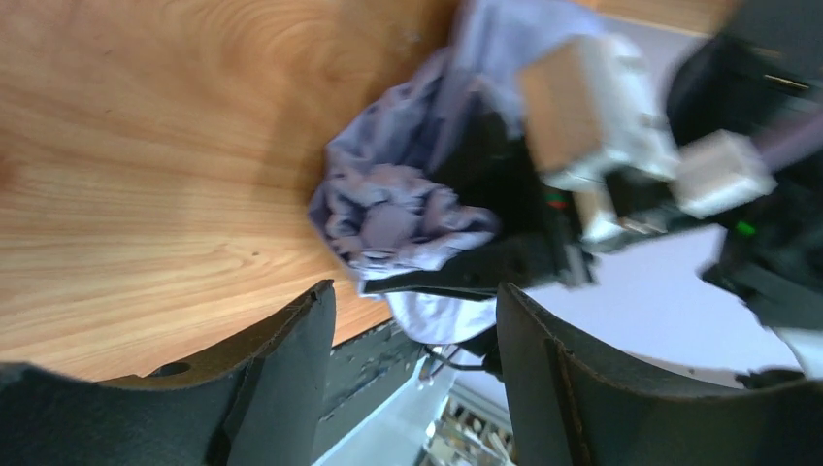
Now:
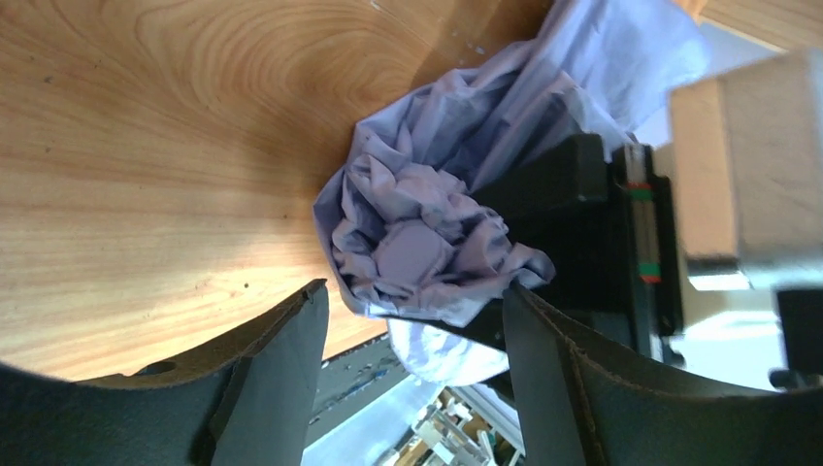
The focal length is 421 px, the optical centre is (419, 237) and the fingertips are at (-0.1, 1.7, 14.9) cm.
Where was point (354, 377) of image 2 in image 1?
[359, 373]
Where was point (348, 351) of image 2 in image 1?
[350, 341]
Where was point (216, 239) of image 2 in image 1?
[231, 204]
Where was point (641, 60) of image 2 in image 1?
[543, 53]
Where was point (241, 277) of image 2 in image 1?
[252, 245]
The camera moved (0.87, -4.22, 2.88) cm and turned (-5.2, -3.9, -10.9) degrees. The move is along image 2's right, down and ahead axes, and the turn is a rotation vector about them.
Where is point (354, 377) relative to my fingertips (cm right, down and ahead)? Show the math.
Same point in image 1: (359, 373)
Lens distortion: small
Corrected for the turn = (359, 373) rotated by (5.2, 3.9, 10.9) degrees = (369, 321)
Disparity in y = 321 - 377 = -56 px
Pixels from centre = 321 - 237 = 84 px
Depth = (focal length * move down - pixels from centre * move ahead) / disparity = (421 * (-4.22) - 84 * 2.88) / (-56) = (-1776.62 - 241.92) / (-56) = -2018.54 / (-56) = 36.0 cm
Right of the camera = (x - centre x) * depth / focal length = (354 - 419) * 36.0 / 421 = -5.6 cm
Down from the camera = (y - centre y) * depth / focal length = (377 - 237) * 36.0 / 421 = 12.0 cm
From the fingertips = (right, down, depth) - fingertips = (-5.6, 12.0, 36.0) - (-0.1, 1.7, 14.9) = (-5.5, 10.3, 21.1) cm
If I closed now, would that point be between the fingertips? no
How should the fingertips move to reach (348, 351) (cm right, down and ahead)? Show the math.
Same point in image 1: (350, 341)
Lens distortion: small
Corrected for the turn = (350, 341) rotated by (5.2, 3.9, 10.9) degrees = (366, 289)
Disparity in y = 289 - 351 = -62 px
Pixels from centre = 289 - 237 = 52 px
Depth = (focal length * move down - pixels from centre * move ahead) / disparity = (421 * (-4.22) - 52 * 2.88) / (-62) = (-1776.62 - 149.76) / (-62) = -1926.38 / (-62) = 31.1 cm
Right of the camera = (x - centre x) * depth / focal length = (348 - 419) * 31.1 / 421 = -5.2 cm
Down from the camera = (y - centre y) * depth / focal length = (351 - 237) * 31.1 / 421 = 8.4 cm
From the fingertips = (right, down, depth) - fingertips = (-5.2, 8.4, 31.1) - (-0.1, 1.7, 14.9) = (-5.1, 6.7, 16.2) cm
If I closed now, would that point be between the fingertips? no
